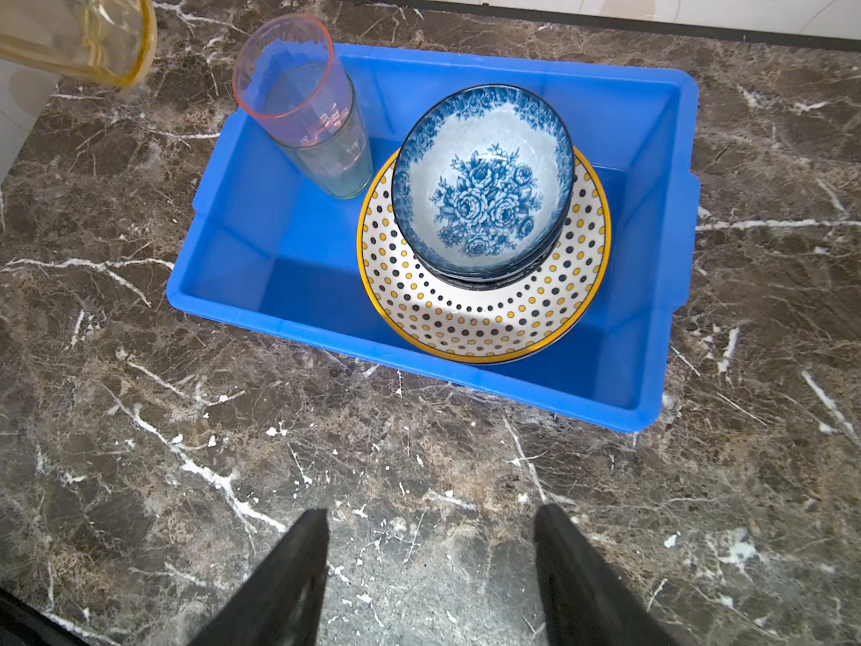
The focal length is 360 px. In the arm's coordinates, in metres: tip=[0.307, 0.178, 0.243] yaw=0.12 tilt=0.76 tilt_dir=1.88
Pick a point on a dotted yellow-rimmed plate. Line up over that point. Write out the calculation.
Dotted yellow-rimmed plate: at (475, 318)
Going straight down, the gripper lands at: (473, 457)
Offset right in the picture ≈ 0.007 m
Offset up in the picture ≈ 0.107 m
Picture right, in the arm's axes = (cos(yaw), sin(yaw)) = (cos(0.12), sin(0.12)) = (0.993, 0.120)
Picture up, in the arm's axes = (-sin(yaw), cos(yaw)) = (-0.120, 0.993)
Move = offset right × picture right + offset up × picture up = 0.007 × (0.993, 0.120) + 0.107 × (-0.120, 0.993) = (-0.006, 0.107) m
Target = tip + move = (0.307, 0.178) + (-0.006, 0.107) = (0.301, 0.285) m
Distance to move = √((-0.006)² + 0.107²) = 0.107 m
Lined up before the move (within 0.02 m)? 0.107 ≥ 0.02, so no
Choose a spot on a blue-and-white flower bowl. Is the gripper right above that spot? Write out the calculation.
Blue-and-white flower bowl: at (486, 183)
Going straight down, the gripper lands at: (473, 457)
Offset right in the picture ≈ 0.021 m
Offset up in the picture ≈ 0.193 m
Picture right, in the arm's axes = (cos(yaw), sin(yaw)) = (cos(0.12), sin(0.12)) = (0.993, 0.120)
Picture up, in the arm's axes = (-sin(yaw), cos(yaw)) = (-0.120, 0.993)
Move = offset right × picture right + offset up × picture up = 0.021 × (0.993, 0.120) + 0.193 × (-0.120, 0.993) = (-0.002, 0.194) m
Target = tip + move = (0.307, 0.178) + (-0.002, 0.194) = (0.305, 0.372) m
Distance to move = √((-0.002)² + 0.194²) = 0.194 m
Lined up (within 0.02 m)? 0.194 ≥ 0.02, so no
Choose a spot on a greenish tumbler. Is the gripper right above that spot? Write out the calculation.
Greenish tumbler: at (343, 168)
Going straight down, the gripper lands at: (473, 457)
Offset right in the picture ≈ -0.110 m
Offset up in the picture ≈ 0.240 m
Picture right, in the arm's axes = (cos(yaw), sin(yaw)) = (cos(0.12), sin(0.12)) = (0.993, 0.120)
Picture up, in the arm's axes = (-sin(yaw), cos(yaw)) = (-0.120, 0.993)
Move = offset right × picture right + offset up × picture up = -0.110 × (0.993, 0.120) + 0.240 × (-0.120, 0.993) = (-0.138, 0.225) m
Target = tip + move = (0.307, 0.178) + (-0.138, 0.225) = (0.169, 0.403) m
Distance to move = √((-0.138)² + 0.225²) = 0.264 m
Lined up (within 0.02 m)? 0.264 ≥ 0.02, so no
